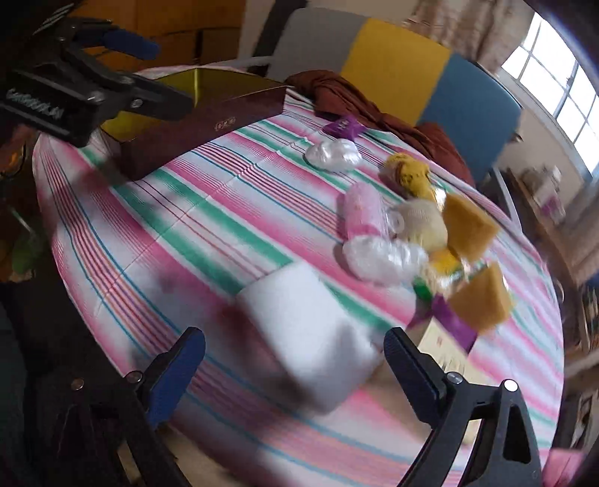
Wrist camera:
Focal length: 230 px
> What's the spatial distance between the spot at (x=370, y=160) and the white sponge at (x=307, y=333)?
Around 0.291 m.
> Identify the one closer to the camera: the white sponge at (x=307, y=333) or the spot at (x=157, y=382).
The spot at (x=157, y=382) is the nearer one.
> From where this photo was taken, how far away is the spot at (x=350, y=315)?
I'd say 0.174 m.
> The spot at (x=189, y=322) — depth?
Approximately 0.144 m.
